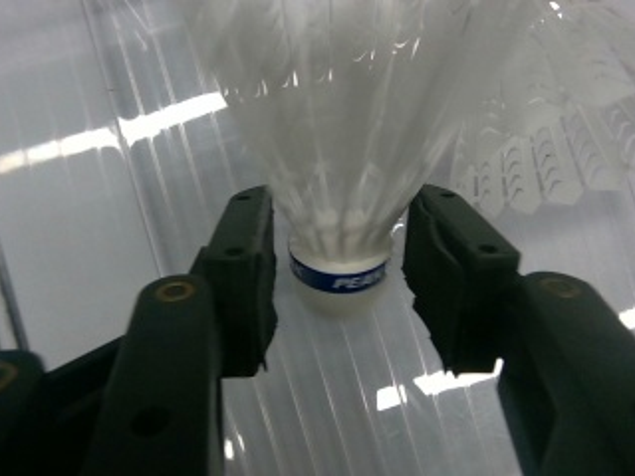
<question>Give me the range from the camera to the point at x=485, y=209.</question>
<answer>About 13.9 cm.</answer>
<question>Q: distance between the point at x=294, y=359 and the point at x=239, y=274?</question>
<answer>About 6.7 cm.</answer>
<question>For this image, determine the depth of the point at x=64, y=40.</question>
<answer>About 13.6 cm.</answer>
